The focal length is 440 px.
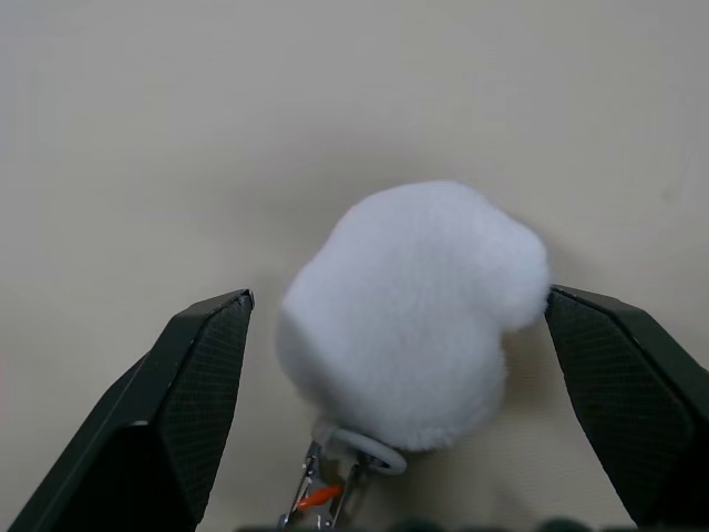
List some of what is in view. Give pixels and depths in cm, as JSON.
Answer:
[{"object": "fluffy white pompom", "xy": [415, 305], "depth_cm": 9.5}]

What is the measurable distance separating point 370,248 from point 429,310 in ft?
0.06

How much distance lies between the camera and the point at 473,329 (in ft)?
0.31

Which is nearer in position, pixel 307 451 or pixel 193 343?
pixel 193 343

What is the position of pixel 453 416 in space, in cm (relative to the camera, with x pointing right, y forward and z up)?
(2.2, 9.1, -3.1)

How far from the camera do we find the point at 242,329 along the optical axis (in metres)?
0.09

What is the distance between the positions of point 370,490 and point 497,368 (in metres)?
0.04

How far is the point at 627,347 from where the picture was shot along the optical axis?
0.230 feet

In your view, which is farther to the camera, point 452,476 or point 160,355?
point 452,476

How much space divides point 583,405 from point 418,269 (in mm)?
41

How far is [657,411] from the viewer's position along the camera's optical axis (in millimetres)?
64

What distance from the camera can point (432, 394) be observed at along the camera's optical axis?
9.2 cm

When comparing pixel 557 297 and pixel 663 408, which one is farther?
pixel 557 297

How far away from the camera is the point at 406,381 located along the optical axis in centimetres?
9.2

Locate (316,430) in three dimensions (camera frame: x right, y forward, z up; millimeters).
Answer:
(-8, 98, -37)

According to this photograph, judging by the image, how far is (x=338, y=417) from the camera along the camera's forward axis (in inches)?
3.48

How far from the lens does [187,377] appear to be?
0.216 feet
